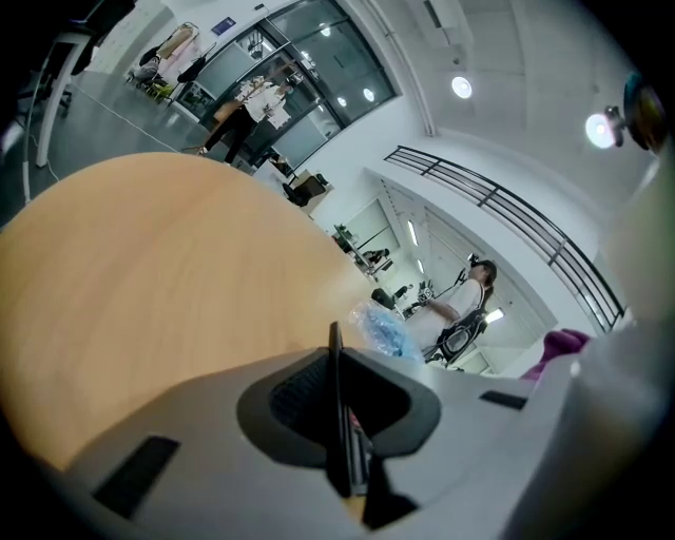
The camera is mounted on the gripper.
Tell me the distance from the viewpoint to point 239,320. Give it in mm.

114 mm

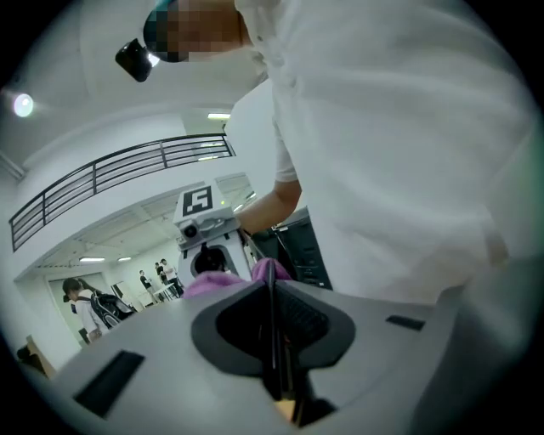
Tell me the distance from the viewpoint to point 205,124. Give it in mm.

3411 mm

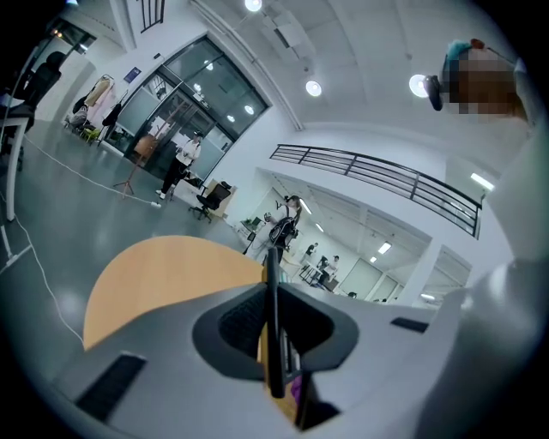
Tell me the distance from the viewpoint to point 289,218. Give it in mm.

1745 mm

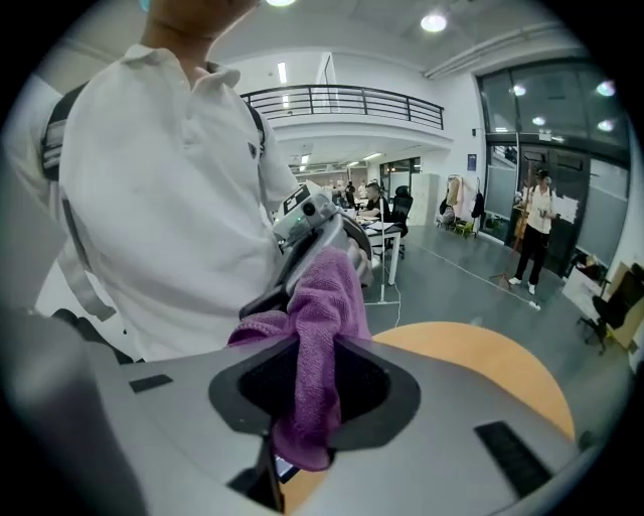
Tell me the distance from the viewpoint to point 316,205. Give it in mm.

193 mm

